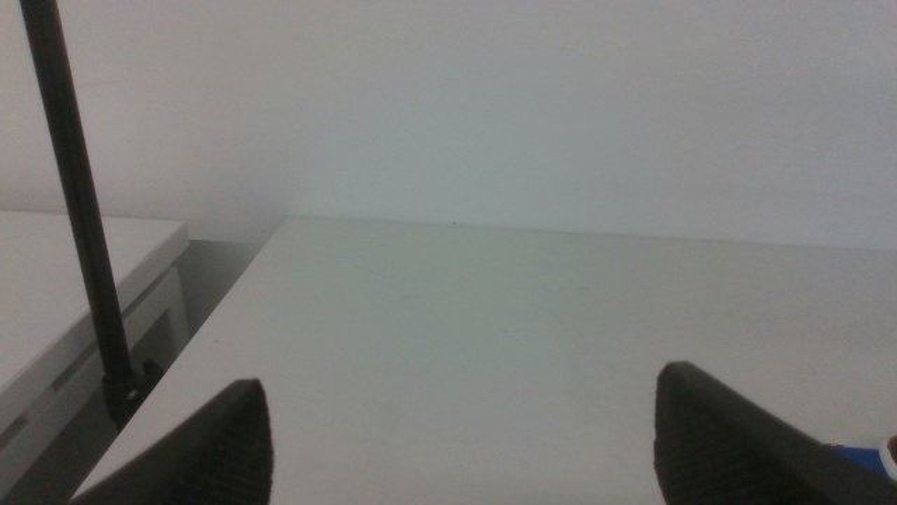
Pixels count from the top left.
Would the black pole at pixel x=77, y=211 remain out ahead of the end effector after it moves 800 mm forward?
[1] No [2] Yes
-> 1
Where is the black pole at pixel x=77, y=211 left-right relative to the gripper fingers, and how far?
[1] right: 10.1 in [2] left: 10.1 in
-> 2
